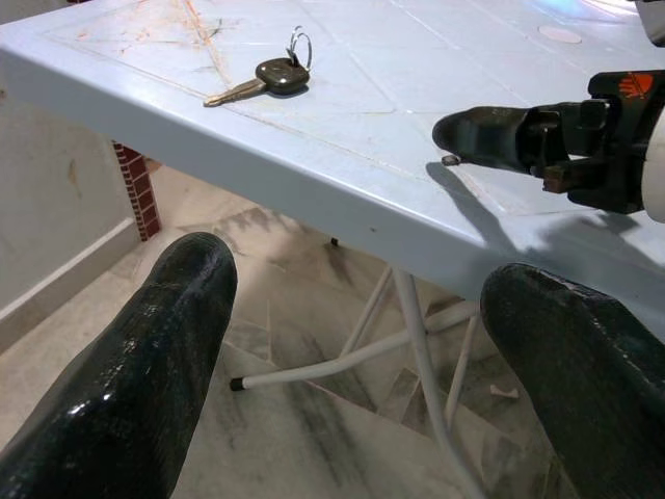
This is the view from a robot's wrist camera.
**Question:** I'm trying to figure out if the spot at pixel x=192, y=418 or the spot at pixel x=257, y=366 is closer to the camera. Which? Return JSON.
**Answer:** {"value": "spot at pixel x=192, y=418"}

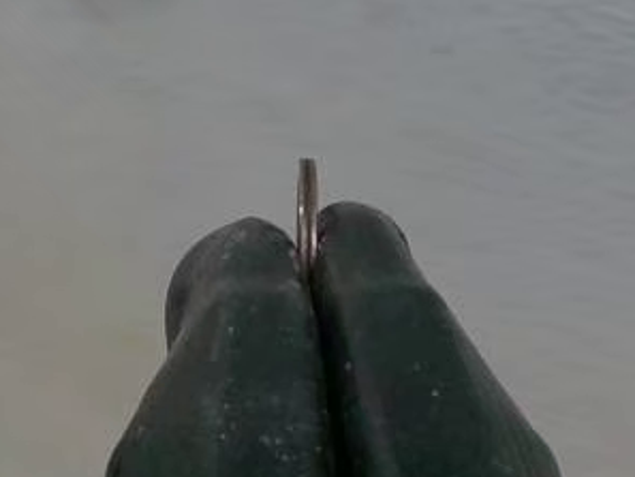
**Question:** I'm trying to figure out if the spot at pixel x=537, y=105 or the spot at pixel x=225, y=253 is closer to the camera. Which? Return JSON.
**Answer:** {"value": "spot at pixel x=225, y=253"}

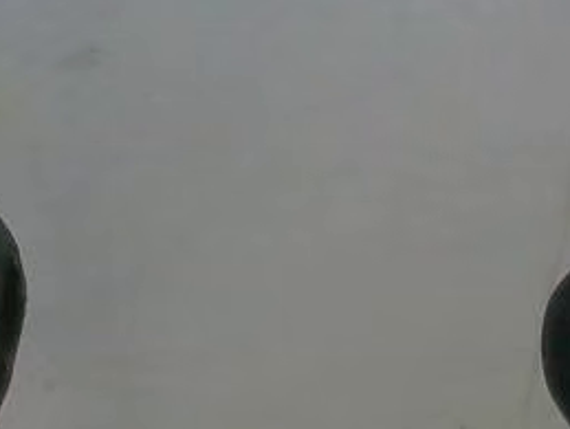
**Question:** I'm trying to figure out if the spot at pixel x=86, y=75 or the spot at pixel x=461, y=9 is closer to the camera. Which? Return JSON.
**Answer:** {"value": "spot at pixel x=86, y=75"}

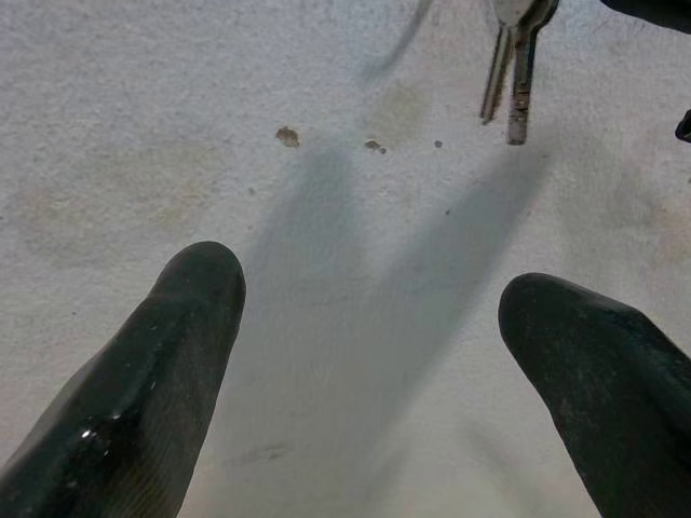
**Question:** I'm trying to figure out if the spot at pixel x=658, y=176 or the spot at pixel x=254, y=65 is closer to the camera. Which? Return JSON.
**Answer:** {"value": "spot at pixel x=254, y=65"}

